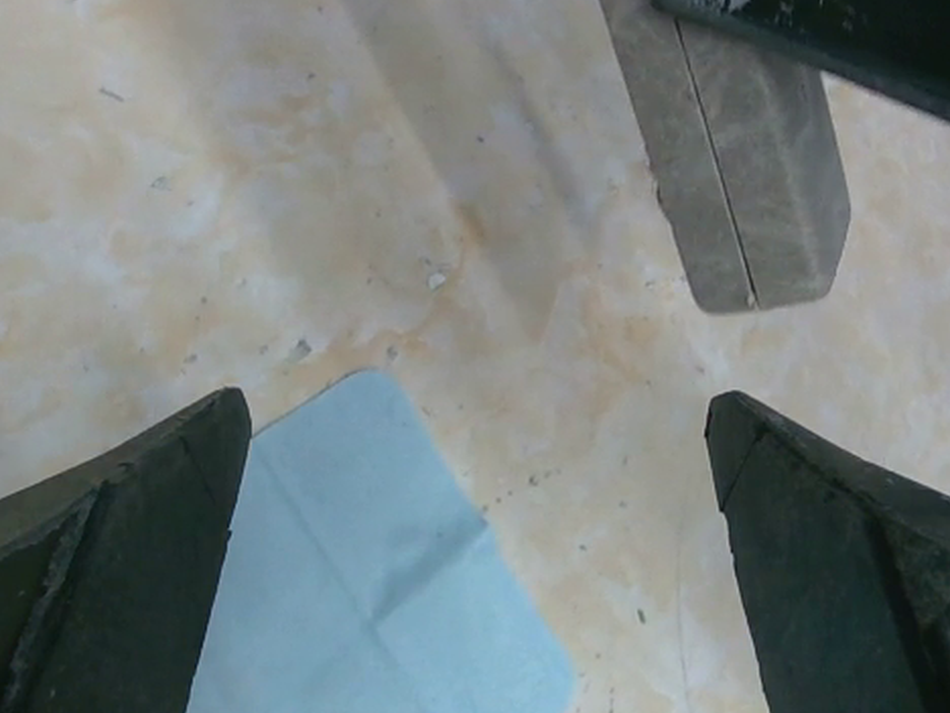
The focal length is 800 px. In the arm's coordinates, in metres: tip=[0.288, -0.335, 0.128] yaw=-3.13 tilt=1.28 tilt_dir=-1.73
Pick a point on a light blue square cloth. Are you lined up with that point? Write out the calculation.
Light blue square cloth: pixel (378, 659)
Going straight down, the gripper lands at: (306, 486)
Offset right in the image ≈ 0.027 m
Offset up in the image ≈ -0.049 m
Image right, in the arm's axes = (cos(yaw), sin(yaw)) = (cos(-3.13), sin(-3.13)) = (-1.000, -0.012)
Image up, in the arm's axes = (-sin(yaw), cos(yaw)) = (0.012, -1.000)
Move = offset right * image right + offset up * image up = 0.027 * (-1.000, -0.012) + (-0.049) * (0.012, -1.000) = (-0.028, 0.049) m
Goal = tip + move = (0.288, -0.335) + (-0.028, 0.049) = (0.260, -0.286) m
Distance to move = sqrt((-0.028)^2 + 0.049^2) = 0.056 m
Lined up (within 0.02 m)? 0.056 >= 0.02, so no
